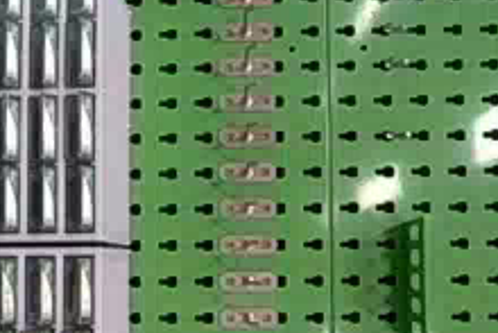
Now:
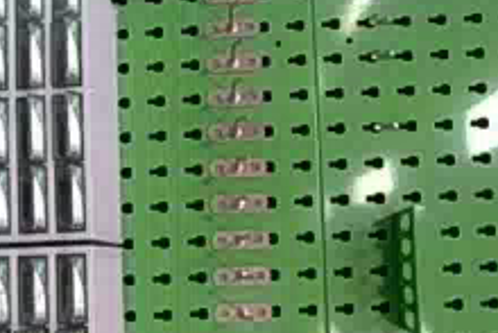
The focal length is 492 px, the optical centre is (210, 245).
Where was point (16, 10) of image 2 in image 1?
[32, 9]
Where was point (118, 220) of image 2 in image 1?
[127, 222]
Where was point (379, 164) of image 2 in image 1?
[389, 173]
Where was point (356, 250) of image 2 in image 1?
[364, 258]
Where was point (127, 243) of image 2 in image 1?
[135, 245]
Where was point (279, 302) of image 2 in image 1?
[285, 309]
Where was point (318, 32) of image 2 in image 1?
[332, 39]
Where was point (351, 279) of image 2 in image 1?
[359, 288]
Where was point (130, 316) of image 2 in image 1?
[135, 318]
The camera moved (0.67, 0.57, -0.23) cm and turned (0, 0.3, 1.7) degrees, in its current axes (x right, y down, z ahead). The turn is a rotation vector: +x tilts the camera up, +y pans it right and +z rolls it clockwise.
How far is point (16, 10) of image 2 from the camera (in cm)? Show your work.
Same point in image 1: (32, 9)
Lens distortion: small
Corrected for the turn = (32, 9) rotated by (0, -0.3, -1.7) degrees = (22, 14)
Parallax in x = 22 − 16 = 6 px, too small to triangulate
Depth by eye ≈ 53.9 cm
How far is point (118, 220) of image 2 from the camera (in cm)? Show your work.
Same point in image 1: (127, 222)
Lens distortion: small
Corrected for the turn = (127, 222) rotated by (0, -0.3, -1.7) degrees = (124, 224)
Parallax in x = 124 − 118 = 6 px, too small to triangulate
Depth by eye ≈ 66.7 cm
